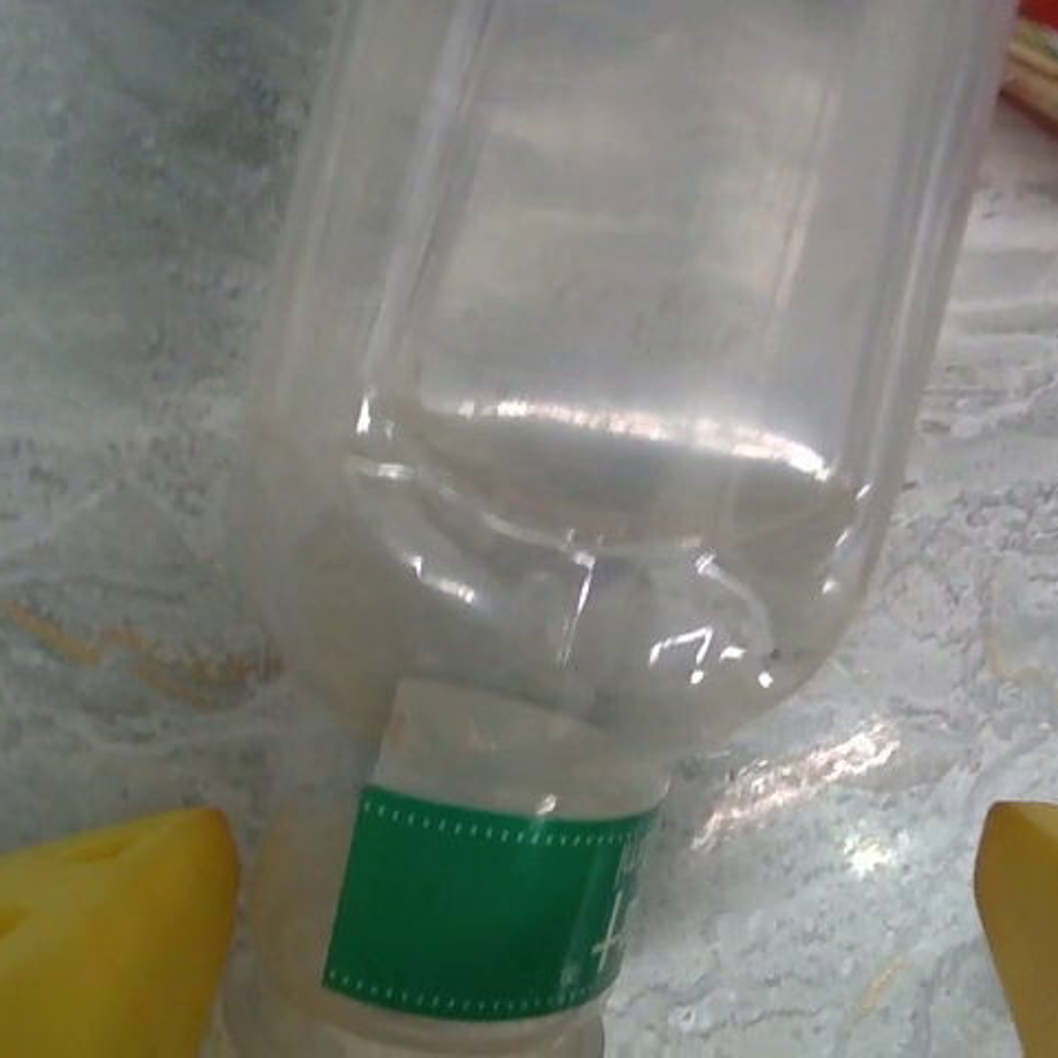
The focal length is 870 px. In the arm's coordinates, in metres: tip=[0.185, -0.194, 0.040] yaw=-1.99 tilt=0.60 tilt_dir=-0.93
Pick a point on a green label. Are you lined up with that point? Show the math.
Green label: at (474, 907)
Where the gripper would land if lowered straight down: (539, 798)
Error right in the picture ≈ -0.013 m
Error up in the picture ≈ -0.005 m
Picture right, in the arm's axes = (cos(yaw), sin(yaw)) = (cos(-1.99), sin(-1.99)) = (-0.407, -0.913)
Picture up, in the arm's axes = (-sin(yaw), cos(yaw)) = (0.913, -0.407)
Move = error right × picture right + error up × picture up = -0.013 × (-0.407, -0.913) + (-0.005) × (0.913, -0.407) = (0.001, 0.014) m
New position = tip + move = (0.185, -0.194) + (0.001, 0.014) = (0.186, -0.180) m
Distance to move = √(0.001² + 0.014²) = 0.014 m
Lined up (within 0.02 m)? 0.014 < 0.02, so yes
